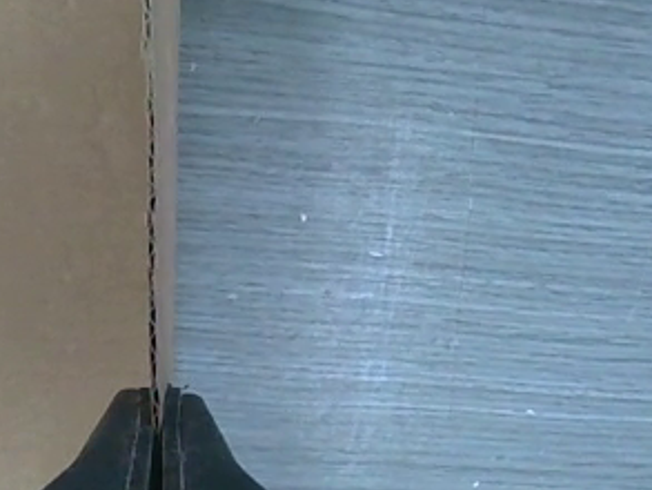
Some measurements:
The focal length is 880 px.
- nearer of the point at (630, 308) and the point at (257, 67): the point at (257, 67)
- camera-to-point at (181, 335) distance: 0.223 m
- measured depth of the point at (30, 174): 0.197 m
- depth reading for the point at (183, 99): 0.208 m
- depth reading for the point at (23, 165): 0.196 m
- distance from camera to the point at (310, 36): 0.212 m
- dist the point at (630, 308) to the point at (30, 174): 0.162 m
